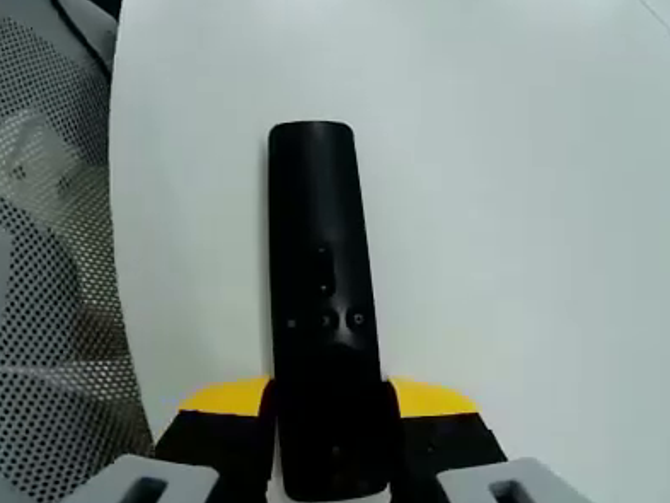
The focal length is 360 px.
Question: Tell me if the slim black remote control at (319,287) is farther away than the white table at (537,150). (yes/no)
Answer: No

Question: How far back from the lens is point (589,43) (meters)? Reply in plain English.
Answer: Point (589,43) has a depth from the camera of 0.197 m.

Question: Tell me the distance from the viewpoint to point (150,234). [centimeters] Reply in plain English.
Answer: The distance from the camera to point (150,234) is 15.0 cm.

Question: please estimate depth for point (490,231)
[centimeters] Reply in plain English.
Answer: The depth of point (490,231) is 15.1 cm.

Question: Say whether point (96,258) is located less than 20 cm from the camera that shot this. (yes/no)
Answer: Yes

